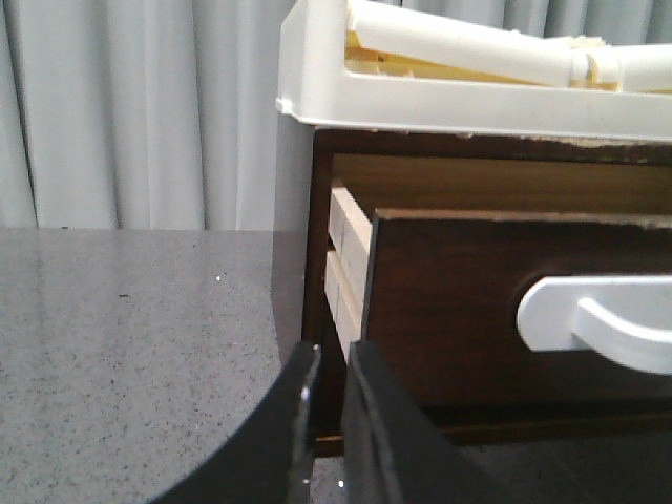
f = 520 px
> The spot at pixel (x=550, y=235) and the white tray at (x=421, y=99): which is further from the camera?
The white tray at (x=421, y=99).
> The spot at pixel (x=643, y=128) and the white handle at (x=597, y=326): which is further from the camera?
The spot at pixel (x=643, y=128).
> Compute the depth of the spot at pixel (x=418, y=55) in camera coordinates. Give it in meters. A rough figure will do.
0.28 m.
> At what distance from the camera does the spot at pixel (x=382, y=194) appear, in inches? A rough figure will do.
15 in.
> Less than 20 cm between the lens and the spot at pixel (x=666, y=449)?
No.
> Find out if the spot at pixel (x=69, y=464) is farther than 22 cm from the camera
Yes.
